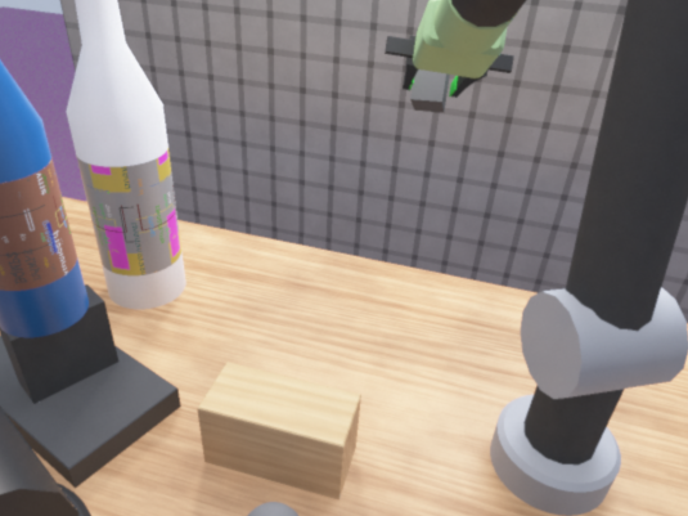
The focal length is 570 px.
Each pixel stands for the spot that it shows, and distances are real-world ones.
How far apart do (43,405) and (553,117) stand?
0.68 m

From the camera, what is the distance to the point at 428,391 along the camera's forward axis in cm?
48.1

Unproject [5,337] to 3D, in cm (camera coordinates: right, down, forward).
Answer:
(-23.5, 5.6, 39.4)

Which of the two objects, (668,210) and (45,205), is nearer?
(668,210)

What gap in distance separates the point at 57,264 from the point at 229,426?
0.511 feet

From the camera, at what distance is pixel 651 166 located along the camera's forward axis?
0.933 ft

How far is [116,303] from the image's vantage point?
55.5cm

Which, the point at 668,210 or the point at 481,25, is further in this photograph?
the point at 481,25

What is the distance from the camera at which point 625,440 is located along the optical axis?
44.9cm

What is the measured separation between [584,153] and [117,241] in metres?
0.61

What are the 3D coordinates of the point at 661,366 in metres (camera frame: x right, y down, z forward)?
(0.185, 0.063, 0.331)

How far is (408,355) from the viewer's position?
517 mm

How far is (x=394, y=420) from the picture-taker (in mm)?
454

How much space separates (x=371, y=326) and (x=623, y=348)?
263 millimetres

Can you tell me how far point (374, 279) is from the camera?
0.61 m

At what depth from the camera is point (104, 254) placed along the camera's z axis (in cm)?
52.4
